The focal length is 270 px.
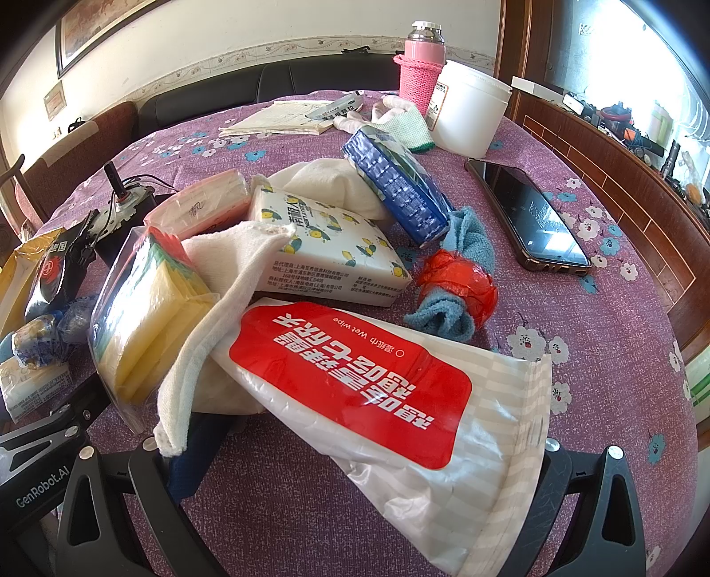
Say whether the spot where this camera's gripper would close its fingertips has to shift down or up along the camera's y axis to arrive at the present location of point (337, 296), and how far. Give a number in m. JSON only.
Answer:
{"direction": "up", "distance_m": 0.041}

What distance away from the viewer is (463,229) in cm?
11.9

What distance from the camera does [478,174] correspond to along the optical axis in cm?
22.2

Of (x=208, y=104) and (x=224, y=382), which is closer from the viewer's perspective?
(x=224, y=382)

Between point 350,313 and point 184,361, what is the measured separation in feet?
0.193

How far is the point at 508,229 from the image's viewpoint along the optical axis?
0.177 metres

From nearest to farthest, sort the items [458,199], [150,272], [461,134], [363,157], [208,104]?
[150,272], [363,157], [458,199], [461,134], [208,104]

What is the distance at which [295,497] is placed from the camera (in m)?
0.086

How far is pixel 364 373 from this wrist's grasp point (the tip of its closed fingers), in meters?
0.054

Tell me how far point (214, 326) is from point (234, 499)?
0.240ft

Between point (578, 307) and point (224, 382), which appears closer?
point (224, 382)

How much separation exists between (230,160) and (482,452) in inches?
13.47

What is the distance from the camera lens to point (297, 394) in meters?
0.068

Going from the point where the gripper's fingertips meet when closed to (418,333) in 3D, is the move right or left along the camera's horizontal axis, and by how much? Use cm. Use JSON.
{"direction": "right", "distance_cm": 2.3}

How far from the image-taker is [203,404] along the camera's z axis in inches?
3.02

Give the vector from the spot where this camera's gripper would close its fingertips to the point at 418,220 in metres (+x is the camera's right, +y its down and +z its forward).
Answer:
(0.034, -0.080, 0.003)

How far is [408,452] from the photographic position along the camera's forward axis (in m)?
0.063

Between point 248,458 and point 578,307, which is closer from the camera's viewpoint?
point 248,458

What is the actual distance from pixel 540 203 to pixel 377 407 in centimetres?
24.8

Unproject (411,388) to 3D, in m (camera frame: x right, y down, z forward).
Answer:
(0.018, 0.025, 0.077)

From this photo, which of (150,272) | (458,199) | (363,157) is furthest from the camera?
(458,199)

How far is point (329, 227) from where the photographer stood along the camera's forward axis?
11.9 centimetres

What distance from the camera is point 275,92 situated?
1010 mm

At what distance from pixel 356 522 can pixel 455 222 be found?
140 millimetres

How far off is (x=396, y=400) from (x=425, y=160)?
0.250 meters

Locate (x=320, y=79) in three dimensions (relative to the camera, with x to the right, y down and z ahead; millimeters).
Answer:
(-151, -1121, 994)

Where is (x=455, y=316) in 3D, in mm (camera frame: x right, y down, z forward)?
(40, 4, 99)
